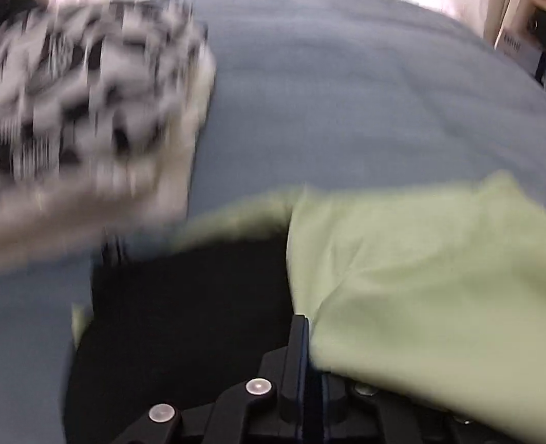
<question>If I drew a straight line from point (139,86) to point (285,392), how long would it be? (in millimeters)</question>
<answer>249 mm.</answer>
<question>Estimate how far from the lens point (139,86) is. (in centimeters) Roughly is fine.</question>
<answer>23 cm.</answer>
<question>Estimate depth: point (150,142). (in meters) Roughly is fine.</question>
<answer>0.25 m.</answer>
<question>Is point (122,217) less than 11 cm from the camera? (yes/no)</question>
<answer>No.</answer>
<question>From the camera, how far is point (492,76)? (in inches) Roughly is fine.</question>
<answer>23 in.</answer>
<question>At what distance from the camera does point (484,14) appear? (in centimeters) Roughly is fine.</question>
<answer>107 cm.</answer>
